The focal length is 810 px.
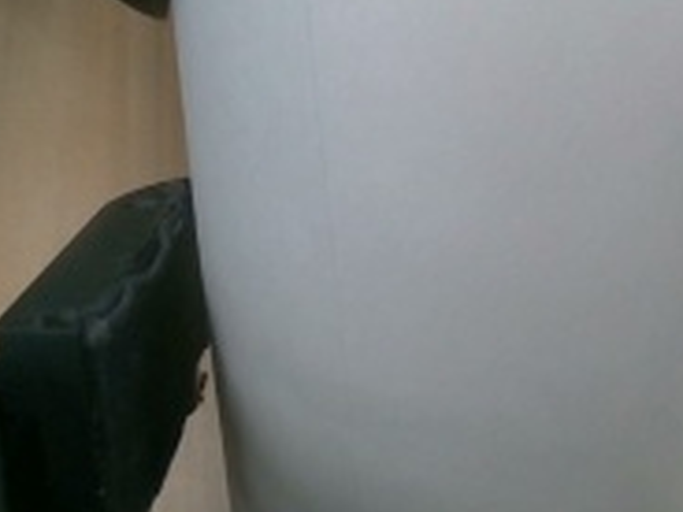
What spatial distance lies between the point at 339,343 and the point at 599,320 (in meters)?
0.021

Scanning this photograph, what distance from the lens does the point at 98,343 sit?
67 mm

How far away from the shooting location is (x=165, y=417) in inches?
3.15

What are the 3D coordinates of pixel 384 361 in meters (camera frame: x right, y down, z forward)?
(0.004, 0.009, 0.068)

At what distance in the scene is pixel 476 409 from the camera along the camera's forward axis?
0.067 m

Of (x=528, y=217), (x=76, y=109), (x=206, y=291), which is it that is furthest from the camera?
(x=76, y=109)

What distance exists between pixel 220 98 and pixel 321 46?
0.041 feet

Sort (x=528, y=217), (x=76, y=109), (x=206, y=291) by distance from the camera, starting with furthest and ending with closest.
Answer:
(x=76, y=109) → (x=206, y=291) → (x=528, y=217)

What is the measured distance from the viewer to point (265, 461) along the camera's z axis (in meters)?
0.079

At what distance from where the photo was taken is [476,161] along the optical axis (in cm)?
6.1

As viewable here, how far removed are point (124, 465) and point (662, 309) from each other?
0.047 meters

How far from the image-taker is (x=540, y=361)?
65mm

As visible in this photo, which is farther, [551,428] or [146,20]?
[146,20]

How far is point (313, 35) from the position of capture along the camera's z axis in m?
0.061

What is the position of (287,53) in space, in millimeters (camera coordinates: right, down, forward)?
(-4, -16, 63)

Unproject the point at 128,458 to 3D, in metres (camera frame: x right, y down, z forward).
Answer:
(-0.018, 0.018, 0.073)

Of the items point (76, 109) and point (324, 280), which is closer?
point (324, 280)

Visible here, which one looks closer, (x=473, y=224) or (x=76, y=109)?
(x=473, y=224)

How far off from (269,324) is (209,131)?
0.018 m

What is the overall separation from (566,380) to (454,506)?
0.048ft

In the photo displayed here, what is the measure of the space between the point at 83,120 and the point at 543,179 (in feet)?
0.839

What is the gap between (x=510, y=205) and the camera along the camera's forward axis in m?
0.061

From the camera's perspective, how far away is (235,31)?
0.066 metres
